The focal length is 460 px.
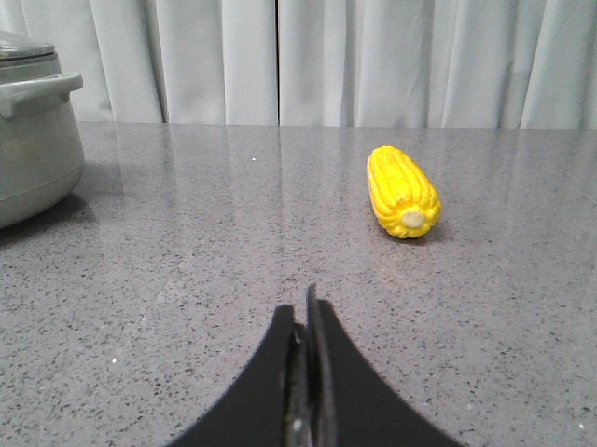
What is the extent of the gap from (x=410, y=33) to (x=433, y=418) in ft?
2.005

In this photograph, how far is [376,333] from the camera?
0.264 metres

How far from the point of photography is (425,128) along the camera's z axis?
2.459 feet

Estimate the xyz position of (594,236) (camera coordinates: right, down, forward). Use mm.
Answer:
(246, 19, 382)

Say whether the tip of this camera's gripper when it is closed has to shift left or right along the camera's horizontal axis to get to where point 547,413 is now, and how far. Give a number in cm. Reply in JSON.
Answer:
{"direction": "right", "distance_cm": 11.2}

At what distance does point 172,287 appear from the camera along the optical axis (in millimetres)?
311

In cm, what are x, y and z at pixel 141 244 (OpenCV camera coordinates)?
(-12.4, 2.6, 36.9)

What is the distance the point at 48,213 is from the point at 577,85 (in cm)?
74.0

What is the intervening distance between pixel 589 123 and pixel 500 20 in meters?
0.223

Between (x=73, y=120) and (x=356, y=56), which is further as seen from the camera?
(x=356, y=56)

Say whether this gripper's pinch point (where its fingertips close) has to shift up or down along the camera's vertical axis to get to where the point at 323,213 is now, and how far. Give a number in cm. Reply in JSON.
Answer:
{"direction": "up", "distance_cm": 3.1}

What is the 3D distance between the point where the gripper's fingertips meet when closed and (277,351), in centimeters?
2.9

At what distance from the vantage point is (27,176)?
0.368 meters

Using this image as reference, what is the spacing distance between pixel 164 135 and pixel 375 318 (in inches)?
20.80

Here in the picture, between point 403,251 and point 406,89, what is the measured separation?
446mm

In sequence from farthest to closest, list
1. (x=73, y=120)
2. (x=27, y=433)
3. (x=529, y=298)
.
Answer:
(x=73, y=120), (x=529, y=298), (x=27, y=433)

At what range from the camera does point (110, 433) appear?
0.663 feet

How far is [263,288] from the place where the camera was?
30.8cm

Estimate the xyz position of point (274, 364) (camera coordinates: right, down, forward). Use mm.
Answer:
(-4, 28, 84)

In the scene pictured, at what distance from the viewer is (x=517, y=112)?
0.735 meters

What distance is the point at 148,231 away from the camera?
1.283 ft

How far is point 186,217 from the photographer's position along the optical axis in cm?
41.8

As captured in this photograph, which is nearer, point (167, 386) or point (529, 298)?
point (167, 386)

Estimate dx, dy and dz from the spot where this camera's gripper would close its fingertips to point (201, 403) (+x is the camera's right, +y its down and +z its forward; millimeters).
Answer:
(-47, 58, 101)

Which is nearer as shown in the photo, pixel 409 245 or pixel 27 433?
pixel 27 433

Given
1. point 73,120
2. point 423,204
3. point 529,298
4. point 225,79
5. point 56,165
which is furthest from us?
point 225,79

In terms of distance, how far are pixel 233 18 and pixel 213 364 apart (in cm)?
60.0
